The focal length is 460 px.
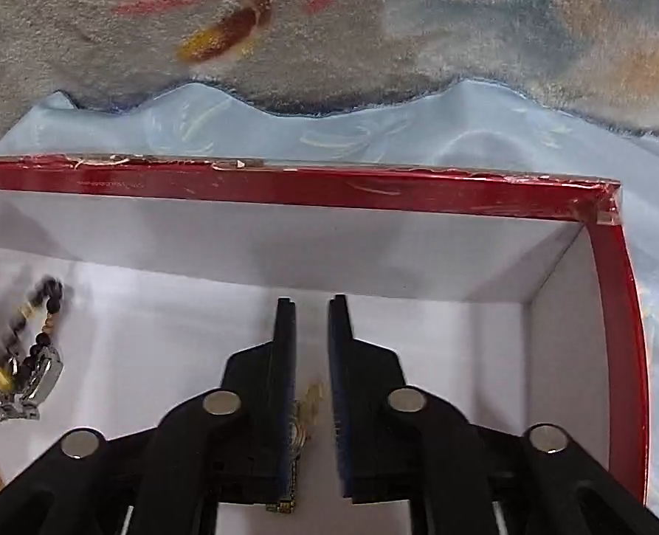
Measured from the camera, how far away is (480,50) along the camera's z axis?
168 mm

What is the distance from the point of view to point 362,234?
149 millimetres

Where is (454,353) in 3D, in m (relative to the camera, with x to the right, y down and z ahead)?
(0.052, 0.037, 0.184)

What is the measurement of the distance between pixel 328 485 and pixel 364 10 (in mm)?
185

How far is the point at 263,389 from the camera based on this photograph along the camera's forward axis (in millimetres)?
89

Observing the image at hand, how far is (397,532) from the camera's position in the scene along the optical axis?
0.16 meters

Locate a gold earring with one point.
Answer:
(304,425)

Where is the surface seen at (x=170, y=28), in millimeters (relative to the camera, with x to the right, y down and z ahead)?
(-67, -99, 165)

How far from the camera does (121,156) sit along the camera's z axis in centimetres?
13.7

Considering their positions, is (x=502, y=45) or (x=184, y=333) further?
(x=184, y=333)

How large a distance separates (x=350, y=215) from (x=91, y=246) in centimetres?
13.8

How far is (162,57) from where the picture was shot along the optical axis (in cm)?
18.3

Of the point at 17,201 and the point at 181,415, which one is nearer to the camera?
the point at 181,415

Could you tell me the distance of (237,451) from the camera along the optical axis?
75 millimetres

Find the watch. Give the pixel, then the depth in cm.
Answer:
(29, 387), 19.0 cm

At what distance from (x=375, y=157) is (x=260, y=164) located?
67mm

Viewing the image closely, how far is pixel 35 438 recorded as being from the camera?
7.40 inches

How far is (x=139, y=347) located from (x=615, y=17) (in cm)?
25.0

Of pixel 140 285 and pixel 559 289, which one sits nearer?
pixel 559 289
